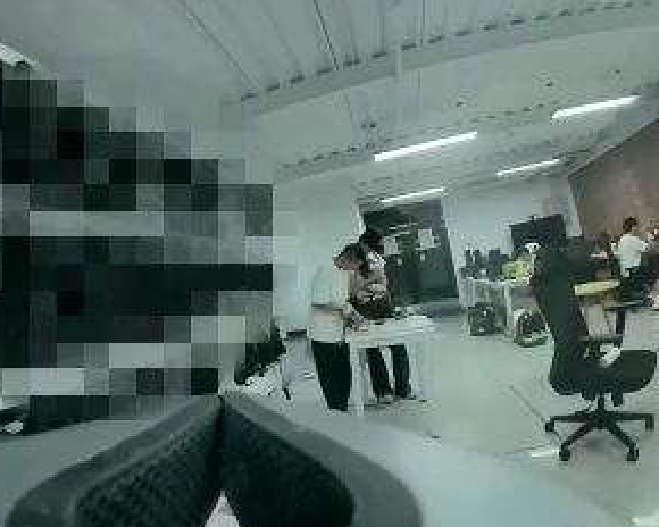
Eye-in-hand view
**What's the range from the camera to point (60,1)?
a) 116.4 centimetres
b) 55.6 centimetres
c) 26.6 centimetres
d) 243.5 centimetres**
a)

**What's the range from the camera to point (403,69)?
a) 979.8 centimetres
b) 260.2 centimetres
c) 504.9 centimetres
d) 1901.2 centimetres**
b)

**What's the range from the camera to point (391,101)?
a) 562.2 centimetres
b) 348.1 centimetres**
b)

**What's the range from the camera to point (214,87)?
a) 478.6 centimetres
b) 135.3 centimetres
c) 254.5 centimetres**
c)

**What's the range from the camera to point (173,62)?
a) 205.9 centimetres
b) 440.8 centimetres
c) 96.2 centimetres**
a)

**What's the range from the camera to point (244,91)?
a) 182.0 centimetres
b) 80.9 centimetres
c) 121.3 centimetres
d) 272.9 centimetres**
d)

